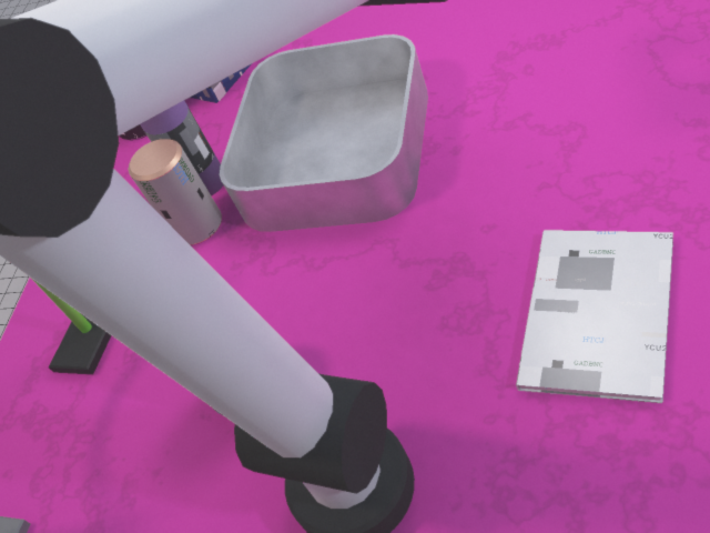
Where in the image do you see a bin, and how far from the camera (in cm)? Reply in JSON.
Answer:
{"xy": [328, 136], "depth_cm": 108.3}

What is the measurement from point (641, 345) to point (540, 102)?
37.2 centimetres

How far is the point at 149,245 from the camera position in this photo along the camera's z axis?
1.385 ft

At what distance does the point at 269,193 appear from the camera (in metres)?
0.95

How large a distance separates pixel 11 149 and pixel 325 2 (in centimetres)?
22.4

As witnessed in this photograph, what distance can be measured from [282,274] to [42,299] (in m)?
0.32

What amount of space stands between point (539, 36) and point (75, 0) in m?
0.82

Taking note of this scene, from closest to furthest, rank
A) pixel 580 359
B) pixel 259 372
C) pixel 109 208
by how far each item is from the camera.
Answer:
1. pixel 109 208
2. pixel 259 372
3. pixel 580 359

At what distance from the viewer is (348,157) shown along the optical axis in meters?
1.05

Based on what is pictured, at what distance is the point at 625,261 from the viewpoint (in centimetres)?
82.0

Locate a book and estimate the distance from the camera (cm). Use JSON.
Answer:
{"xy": [599, 315], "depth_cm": 79.0}

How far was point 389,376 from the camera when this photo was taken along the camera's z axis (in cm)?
82.9

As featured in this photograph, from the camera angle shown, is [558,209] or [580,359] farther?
[558,209]

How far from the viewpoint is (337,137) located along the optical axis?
3.532 feet

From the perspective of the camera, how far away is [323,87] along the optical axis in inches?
44.96

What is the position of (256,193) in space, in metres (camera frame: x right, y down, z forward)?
(-0.111, -0.083, 0.956)

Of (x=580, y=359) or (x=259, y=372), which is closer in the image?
(x=259, y=372)

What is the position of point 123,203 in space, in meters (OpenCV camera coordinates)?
(-0.111, -0.030, 0.405)

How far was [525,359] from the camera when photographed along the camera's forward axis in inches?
30.89

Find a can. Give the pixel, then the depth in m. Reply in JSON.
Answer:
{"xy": [175, 190], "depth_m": 0.962}
